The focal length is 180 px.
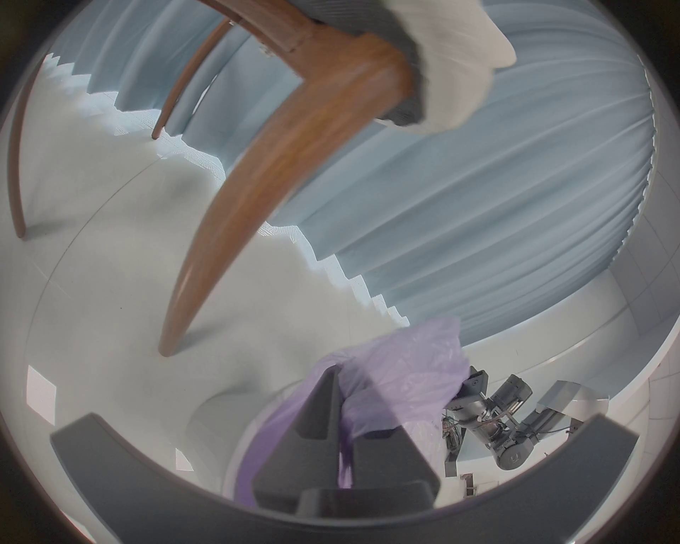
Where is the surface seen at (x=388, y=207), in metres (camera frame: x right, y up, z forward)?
(0.141, 0.195, 0.521)

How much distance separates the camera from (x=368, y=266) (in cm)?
72.7

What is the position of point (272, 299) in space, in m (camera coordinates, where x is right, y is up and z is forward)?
(-0.181, -0.069, 0.467)

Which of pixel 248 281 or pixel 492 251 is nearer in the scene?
pixel 248 281

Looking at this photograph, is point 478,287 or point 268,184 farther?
point 478,287

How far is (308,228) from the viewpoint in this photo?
0.646 m

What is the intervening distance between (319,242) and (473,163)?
21.43 inches

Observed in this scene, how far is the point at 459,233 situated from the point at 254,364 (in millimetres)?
843

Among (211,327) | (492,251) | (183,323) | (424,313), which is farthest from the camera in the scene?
(424,313)

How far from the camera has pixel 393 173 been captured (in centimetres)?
48.9

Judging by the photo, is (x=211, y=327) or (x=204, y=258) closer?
(x=204, y=258)

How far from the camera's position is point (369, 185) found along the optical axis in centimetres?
52.5

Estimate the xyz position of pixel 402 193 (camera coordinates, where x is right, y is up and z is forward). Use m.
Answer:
(0.177, 0.233, 0.495)

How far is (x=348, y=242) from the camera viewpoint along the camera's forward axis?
60.6cm

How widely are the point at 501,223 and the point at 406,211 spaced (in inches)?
16.96

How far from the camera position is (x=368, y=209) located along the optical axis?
21.48 inches

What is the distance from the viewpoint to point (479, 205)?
50.8cm

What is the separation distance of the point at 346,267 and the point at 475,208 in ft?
1.758

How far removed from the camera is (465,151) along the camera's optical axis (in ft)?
1.279

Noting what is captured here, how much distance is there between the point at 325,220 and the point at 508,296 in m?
1.482

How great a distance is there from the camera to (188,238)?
333 millimetres

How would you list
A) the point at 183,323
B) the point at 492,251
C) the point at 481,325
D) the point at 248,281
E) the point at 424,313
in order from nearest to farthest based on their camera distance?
the point at 183,323
the point at 248,281
the point at 492,251
the point at 424,313
the point at 481,325
